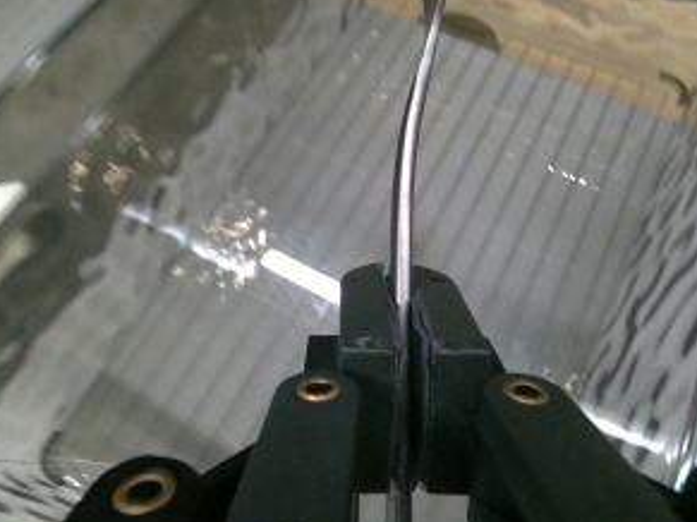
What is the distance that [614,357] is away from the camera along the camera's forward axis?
0.159 meters

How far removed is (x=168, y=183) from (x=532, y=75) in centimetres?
16.1

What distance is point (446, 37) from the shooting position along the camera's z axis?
24.0 centimetres

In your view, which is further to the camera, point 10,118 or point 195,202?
point 195,202

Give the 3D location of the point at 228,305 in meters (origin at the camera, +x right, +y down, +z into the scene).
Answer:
(-0.044, 0.016, 0.190)

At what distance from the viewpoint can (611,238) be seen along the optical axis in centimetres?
19.7

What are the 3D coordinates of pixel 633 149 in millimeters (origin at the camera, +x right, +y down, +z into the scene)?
(115, -45, 212)

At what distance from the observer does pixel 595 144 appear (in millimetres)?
214

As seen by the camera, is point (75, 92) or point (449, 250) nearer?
point (75, 92)

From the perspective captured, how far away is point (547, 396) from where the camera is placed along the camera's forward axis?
0.071 metres

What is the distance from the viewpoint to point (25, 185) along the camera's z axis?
153mm

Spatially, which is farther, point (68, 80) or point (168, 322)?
point (168, 322)

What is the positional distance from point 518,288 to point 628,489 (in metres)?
0.141

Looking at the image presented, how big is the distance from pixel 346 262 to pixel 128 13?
0.108 m

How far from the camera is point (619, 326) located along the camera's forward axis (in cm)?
16.8

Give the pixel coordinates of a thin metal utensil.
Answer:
(405, 161)

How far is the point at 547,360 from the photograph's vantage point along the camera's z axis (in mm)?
180

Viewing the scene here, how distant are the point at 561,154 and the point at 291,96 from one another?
11.5 centimetres
